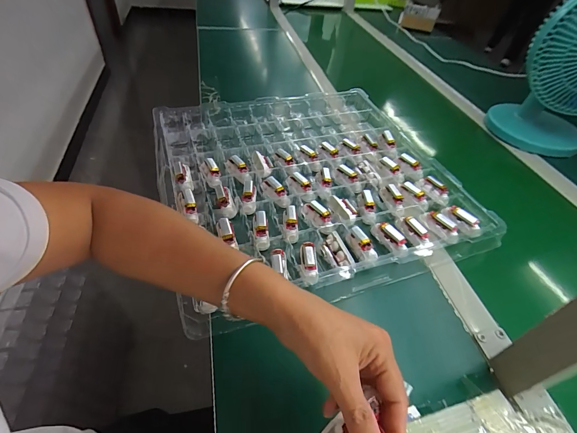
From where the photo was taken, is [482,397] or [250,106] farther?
[250,106]

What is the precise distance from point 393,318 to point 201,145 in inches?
17.58

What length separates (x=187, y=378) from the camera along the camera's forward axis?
3.190ft

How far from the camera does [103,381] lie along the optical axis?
0.880 m

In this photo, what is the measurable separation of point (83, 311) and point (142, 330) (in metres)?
0.258

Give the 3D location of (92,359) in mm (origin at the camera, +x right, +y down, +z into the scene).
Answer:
(-546, 398, 871)

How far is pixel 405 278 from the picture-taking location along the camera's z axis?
42.1 centimetres

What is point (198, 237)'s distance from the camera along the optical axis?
28.3cm

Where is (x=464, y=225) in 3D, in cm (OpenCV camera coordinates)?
(26.5, 1.4, 47.2)

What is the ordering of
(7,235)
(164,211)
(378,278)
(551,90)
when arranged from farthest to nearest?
(551,90), (378,278), (164,211), (7,235)

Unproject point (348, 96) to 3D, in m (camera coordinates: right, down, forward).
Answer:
(0.137, -0.275, 0.717)

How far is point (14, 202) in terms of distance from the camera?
236 mm

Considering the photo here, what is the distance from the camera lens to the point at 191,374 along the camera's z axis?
98.1 centimetres

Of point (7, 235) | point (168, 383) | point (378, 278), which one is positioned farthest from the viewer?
point (168, 383)

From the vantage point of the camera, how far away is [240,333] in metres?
0.353

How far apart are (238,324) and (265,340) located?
0.115ft

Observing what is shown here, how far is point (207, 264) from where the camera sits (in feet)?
0.898

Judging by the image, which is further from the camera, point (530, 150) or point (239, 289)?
point (530, 150)

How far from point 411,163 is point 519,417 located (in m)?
0.392

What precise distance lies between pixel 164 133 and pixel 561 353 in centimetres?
62.0

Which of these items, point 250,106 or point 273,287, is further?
point 250,106

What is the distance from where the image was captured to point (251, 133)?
63.5cm

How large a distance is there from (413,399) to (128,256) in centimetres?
31.2
